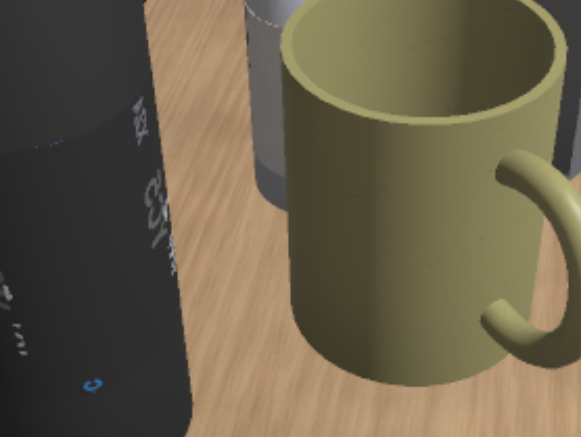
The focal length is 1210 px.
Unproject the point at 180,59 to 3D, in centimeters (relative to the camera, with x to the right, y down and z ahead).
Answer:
(-4.4, -6.3, 48.5)

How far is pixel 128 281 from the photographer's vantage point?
0.932ft

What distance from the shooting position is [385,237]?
314 mm

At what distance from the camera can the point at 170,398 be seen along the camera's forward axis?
0.321 meters

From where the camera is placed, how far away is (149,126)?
0.893 ft

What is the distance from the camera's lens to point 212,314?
1.227 ft

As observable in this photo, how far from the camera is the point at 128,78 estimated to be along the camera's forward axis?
0.843 feet

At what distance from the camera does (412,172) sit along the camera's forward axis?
0.298 m

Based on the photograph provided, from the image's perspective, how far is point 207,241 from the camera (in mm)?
400

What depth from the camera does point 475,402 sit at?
1.127 feet

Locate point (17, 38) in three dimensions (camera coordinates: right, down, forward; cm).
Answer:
(-5.2, -3.4, 23.4)
